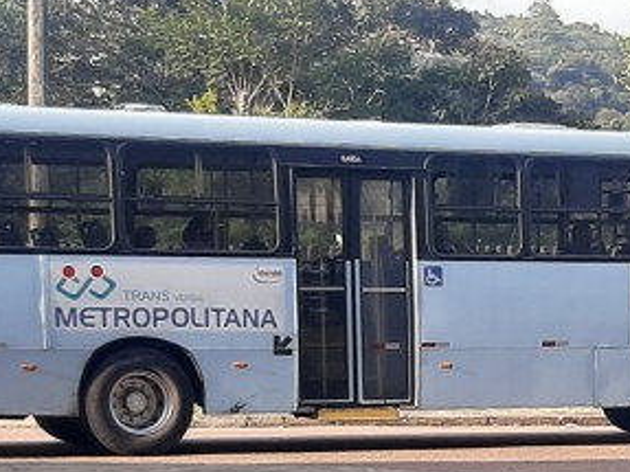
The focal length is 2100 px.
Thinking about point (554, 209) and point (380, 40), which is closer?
point (554, 209)

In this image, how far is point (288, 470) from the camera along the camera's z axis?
15.3m

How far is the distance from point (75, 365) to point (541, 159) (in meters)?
5.21

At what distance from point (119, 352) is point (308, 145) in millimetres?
2718

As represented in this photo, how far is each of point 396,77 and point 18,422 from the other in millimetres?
42755

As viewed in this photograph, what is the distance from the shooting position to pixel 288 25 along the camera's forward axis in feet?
205

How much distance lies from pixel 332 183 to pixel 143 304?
2266 millimetres

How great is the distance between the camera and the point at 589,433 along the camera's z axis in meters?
23.6

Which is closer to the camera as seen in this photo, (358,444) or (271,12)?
(358,444)

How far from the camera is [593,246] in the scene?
839 inches

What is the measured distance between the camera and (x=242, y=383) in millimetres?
19771

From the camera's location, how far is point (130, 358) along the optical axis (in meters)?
19.4

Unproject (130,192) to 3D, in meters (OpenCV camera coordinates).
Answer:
(-1.71, -0.41, 19.45)

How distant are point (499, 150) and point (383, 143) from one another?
126 centimetres

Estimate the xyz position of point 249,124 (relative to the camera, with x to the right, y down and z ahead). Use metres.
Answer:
(-0.63, -1.07, 20.15)

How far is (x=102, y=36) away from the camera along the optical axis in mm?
69276

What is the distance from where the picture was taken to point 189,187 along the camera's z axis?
19.8 meters

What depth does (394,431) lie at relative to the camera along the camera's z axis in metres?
24.0

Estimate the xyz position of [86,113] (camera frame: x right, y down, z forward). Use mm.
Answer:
(-2121, -1142, 19524)

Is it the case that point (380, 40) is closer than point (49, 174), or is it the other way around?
point (49, 174)

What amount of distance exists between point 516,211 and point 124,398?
175 inches
